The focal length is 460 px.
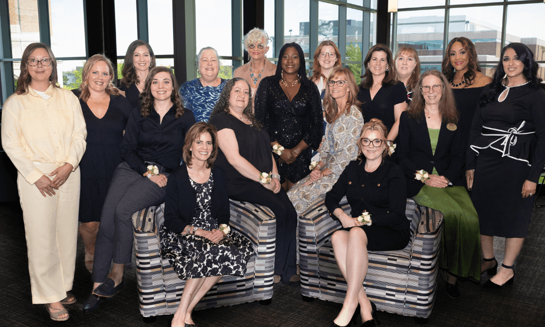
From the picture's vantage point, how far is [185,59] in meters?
8.50

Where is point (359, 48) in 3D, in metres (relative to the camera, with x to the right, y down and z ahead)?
(2.38, -3.17, 12.69)

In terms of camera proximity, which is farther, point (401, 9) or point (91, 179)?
point (401, 9)

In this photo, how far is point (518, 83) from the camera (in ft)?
11.3

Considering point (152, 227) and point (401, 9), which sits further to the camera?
point (401, 9)

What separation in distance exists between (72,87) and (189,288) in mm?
8437

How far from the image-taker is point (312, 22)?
1097cm

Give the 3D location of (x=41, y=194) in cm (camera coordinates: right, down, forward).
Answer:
(-146, 20, 292)

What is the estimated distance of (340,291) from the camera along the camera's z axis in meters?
3.19

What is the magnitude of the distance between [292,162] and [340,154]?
0.46 meters

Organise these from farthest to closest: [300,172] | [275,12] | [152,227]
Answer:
[275,12]
[300,172]
[152,227]

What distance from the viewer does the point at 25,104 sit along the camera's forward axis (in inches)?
114

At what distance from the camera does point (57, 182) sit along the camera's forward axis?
295cm

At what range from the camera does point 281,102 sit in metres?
3.79

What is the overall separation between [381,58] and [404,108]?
0.46 metres

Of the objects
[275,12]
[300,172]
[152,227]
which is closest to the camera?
[152,227]

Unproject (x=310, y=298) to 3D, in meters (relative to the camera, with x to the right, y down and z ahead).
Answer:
(0.27, 0.98, 3.33)

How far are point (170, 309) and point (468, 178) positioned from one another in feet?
8.15

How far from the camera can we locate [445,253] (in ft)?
11.0

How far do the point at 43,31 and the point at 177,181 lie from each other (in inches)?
348

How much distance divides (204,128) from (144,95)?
0.64 meters

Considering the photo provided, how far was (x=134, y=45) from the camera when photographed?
3.95m

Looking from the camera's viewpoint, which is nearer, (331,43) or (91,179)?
(91,179)
